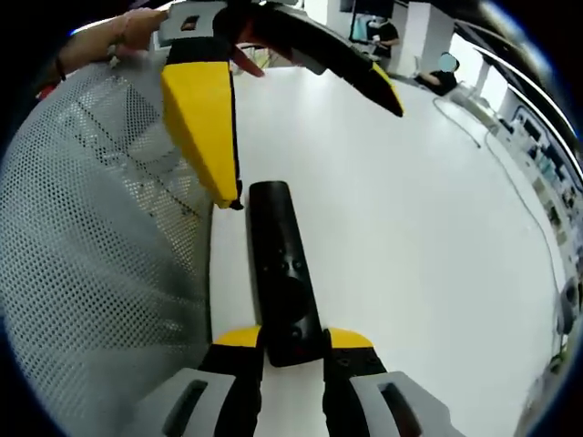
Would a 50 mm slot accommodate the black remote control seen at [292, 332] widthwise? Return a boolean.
True
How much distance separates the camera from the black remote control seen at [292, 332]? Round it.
Estimated at 4 in.
